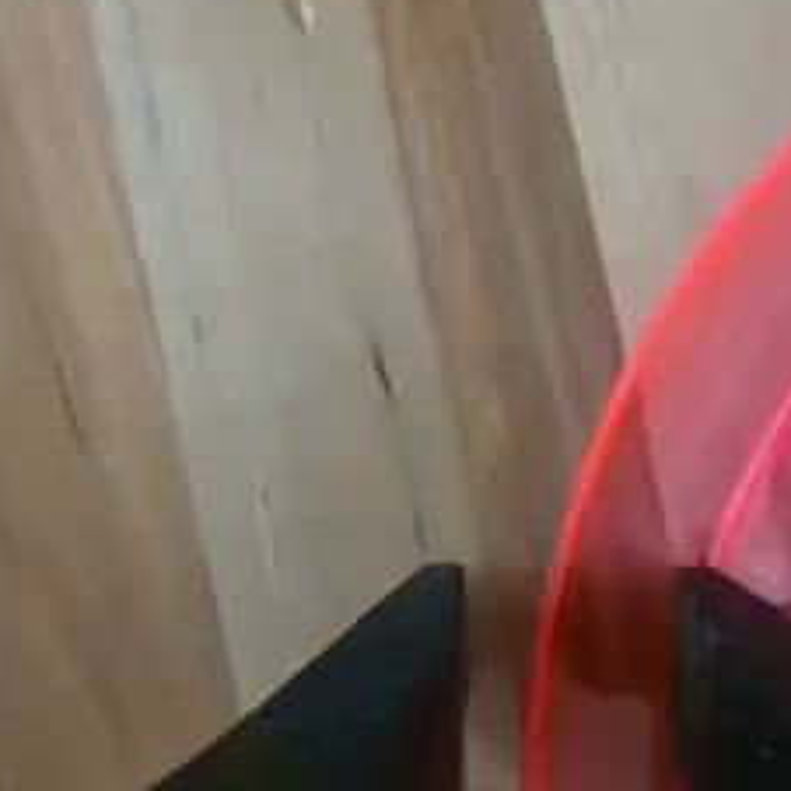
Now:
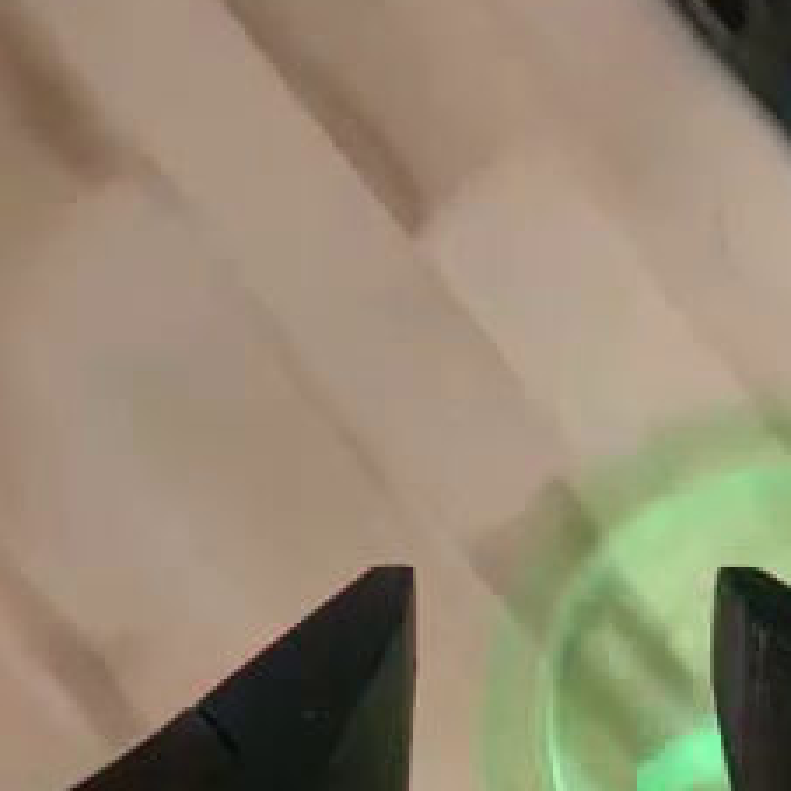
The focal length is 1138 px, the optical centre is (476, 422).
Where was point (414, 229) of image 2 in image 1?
out of view
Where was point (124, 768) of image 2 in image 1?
on the gripper
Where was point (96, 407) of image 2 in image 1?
out of view
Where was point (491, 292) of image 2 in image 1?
out of view
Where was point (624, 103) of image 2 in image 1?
out of view
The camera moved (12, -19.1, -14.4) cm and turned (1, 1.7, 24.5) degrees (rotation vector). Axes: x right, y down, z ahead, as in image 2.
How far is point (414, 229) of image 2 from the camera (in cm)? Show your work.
Match in image 1: out of view, so can't triangulate
Depth ≈ 29.6 cm
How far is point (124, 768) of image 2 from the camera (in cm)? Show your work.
Match in image 1: it moves with the camera, so can't triangulate
Depth ≈ 6.5 cm
